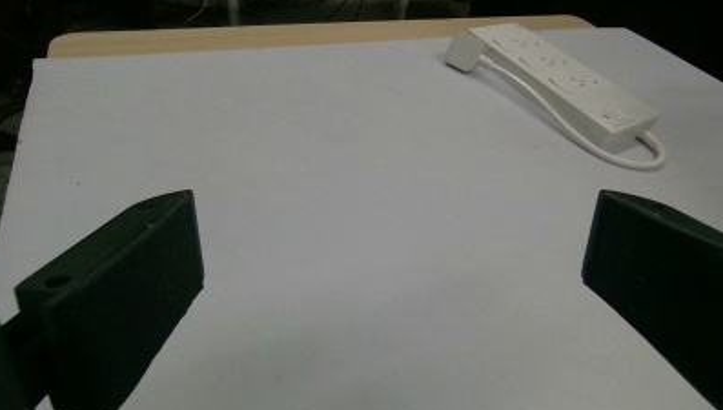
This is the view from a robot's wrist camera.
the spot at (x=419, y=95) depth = 16.0in.
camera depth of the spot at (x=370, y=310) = 9.3in.
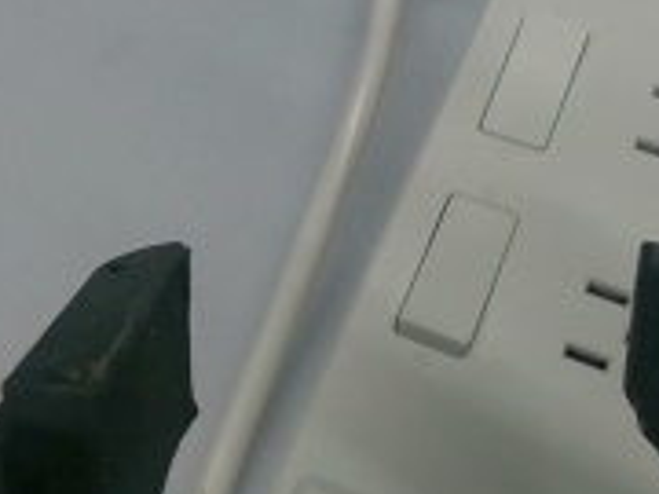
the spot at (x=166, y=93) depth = 7.7in.
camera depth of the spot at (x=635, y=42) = 6.4in.
